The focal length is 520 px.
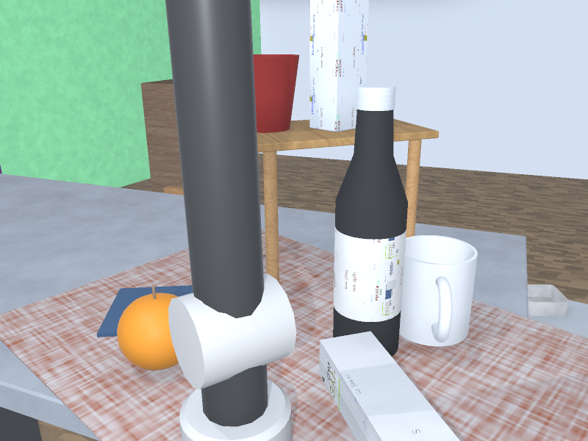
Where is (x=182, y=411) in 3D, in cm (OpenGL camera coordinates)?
(-7.4, -12.7, -34.5)

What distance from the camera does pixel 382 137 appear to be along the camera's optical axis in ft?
1.316

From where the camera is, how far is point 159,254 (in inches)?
26.94

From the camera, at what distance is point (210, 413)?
0.331m

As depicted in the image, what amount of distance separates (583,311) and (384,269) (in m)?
1.322

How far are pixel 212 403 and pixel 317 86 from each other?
0.354m

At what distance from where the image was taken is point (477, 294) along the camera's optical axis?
57.1cm

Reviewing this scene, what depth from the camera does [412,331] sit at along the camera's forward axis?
47.8 centimetres

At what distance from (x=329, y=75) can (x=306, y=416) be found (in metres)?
0.335

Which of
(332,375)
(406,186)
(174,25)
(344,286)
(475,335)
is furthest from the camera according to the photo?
(406,186)

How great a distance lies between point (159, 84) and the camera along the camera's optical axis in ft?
9.169

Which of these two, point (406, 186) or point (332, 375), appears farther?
point (406, 186)

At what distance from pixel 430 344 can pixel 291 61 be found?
1.016ft

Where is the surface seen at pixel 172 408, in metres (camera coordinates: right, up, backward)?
(-0.093, -0.144, -0.397)

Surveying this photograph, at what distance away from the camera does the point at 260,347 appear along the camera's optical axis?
0.310 meters

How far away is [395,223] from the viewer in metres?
0.413

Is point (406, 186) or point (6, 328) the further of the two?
point (406, 186)
